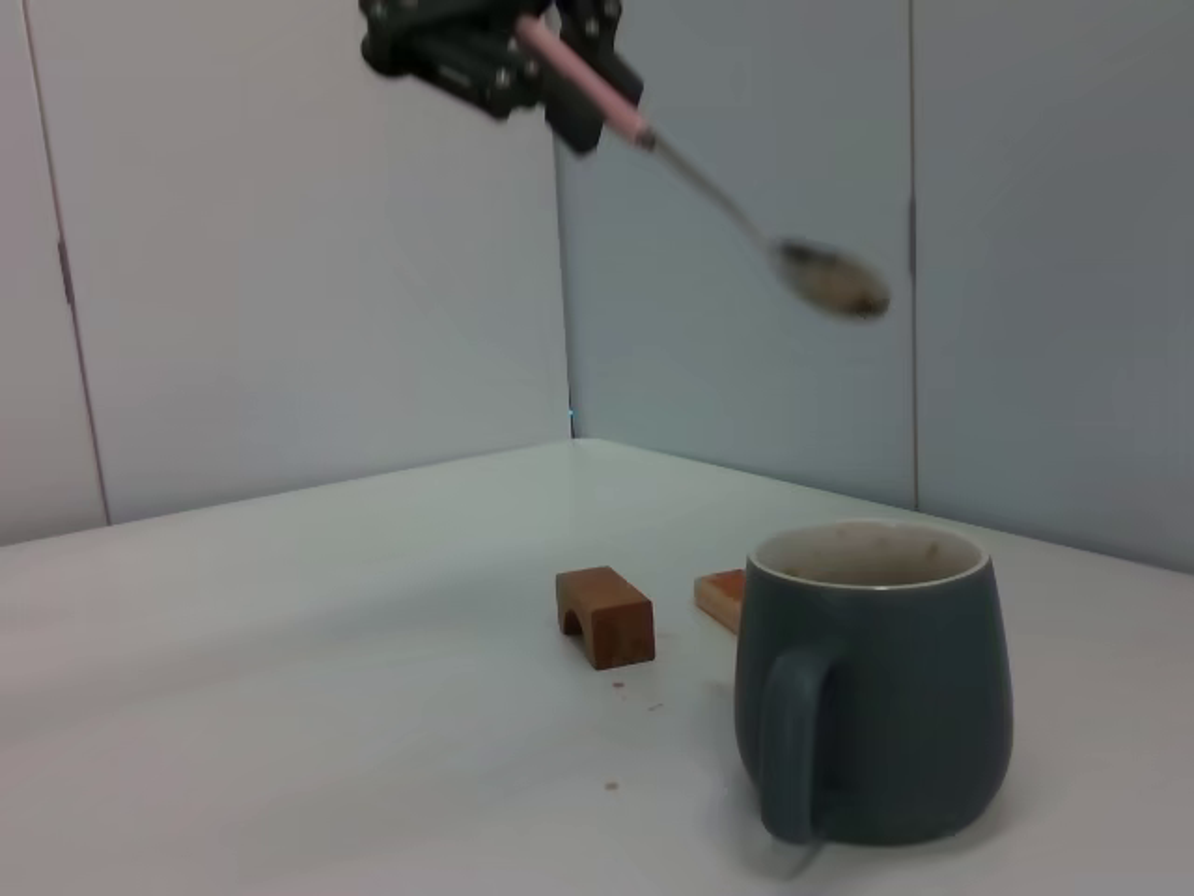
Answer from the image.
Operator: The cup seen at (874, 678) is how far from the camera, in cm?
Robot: 34.7 cm
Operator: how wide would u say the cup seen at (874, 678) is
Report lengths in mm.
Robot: 88 mm
